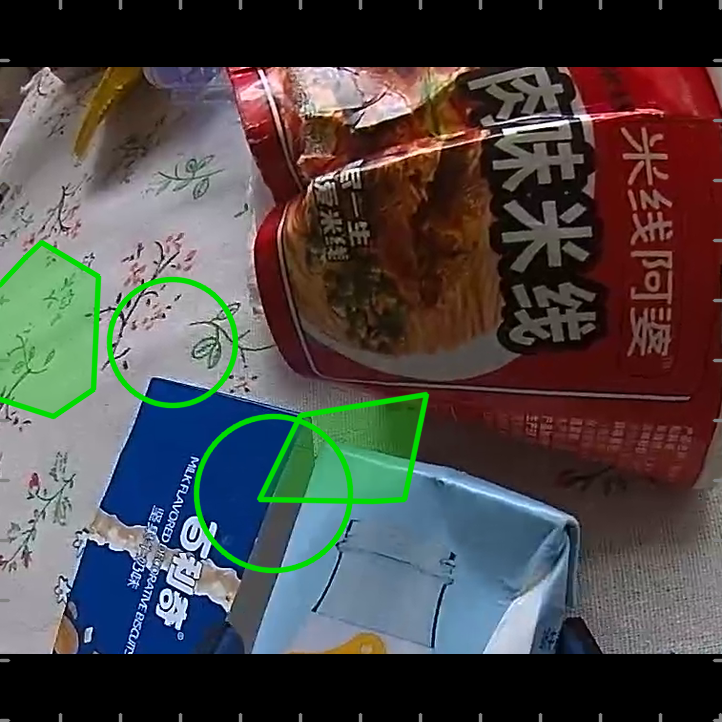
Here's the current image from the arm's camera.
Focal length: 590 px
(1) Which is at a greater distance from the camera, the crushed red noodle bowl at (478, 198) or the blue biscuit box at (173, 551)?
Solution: the blue biscuit box
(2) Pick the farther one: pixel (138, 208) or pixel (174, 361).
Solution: pixel (138, 208)
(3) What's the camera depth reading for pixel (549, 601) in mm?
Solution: ~92 millimetres
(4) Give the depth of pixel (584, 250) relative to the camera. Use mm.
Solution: ~88 millimetres
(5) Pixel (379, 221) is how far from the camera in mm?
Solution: ~91 millimetres
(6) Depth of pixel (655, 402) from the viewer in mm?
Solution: ~96 millimetres
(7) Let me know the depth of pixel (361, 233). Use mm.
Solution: ~92 millimetres
